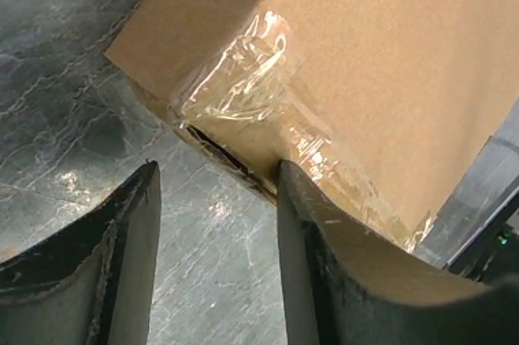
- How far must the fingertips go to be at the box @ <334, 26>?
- 51 millimetres
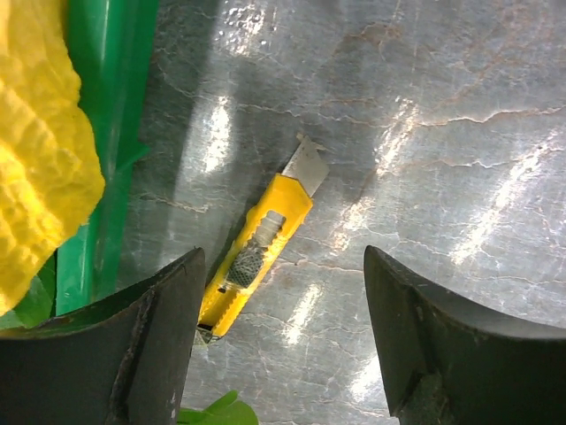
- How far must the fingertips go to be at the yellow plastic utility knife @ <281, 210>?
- 24 millimetres
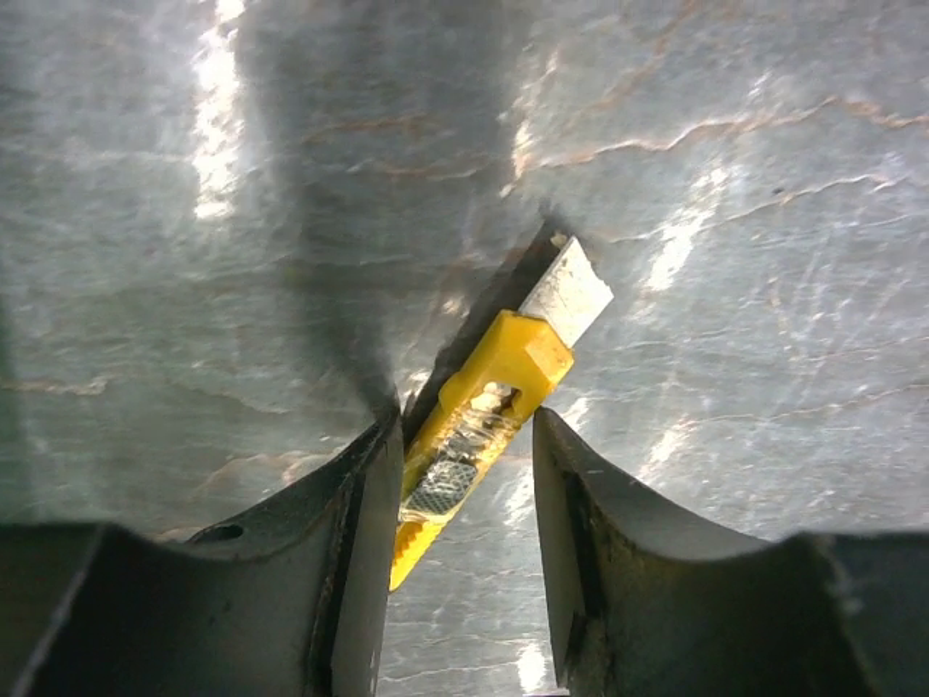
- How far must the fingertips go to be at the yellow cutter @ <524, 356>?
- 31 millimetres
